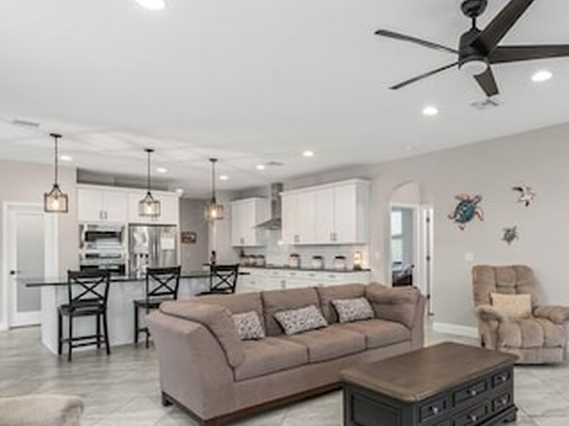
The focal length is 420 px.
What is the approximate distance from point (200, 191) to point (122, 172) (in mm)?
2214

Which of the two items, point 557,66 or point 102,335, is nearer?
point 557,66

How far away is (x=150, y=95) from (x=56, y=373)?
9.96 ft

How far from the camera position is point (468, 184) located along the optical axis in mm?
5531

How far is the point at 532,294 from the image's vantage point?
15.0 feet

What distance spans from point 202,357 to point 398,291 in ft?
7.29

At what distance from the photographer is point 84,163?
25.1 feet

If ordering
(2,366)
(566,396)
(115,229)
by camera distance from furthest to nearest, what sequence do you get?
1. (115,229)
2. (2,366)
3. (566,396)

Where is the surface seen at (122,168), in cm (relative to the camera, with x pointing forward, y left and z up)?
(811, 268, 72)

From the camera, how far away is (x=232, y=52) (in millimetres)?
3213

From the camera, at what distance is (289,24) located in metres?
2.76

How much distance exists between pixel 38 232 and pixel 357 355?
6272 millimetres

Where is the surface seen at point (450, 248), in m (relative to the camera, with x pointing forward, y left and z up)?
(5.79, -2.49, -0.54)

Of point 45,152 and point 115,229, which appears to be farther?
point 115,229

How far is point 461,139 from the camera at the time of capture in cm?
537

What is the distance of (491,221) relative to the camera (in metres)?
5.21

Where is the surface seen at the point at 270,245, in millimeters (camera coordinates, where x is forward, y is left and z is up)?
(9662, 190, -775)

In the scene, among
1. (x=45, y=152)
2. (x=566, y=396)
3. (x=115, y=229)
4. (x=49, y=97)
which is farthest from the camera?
(x=115, y=229)

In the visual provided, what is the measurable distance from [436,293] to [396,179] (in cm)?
195

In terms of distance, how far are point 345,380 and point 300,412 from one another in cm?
90

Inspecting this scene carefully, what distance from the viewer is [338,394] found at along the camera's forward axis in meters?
3.58

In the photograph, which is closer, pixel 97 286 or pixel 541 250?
pixel 541 250

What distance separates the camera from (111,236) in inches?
332
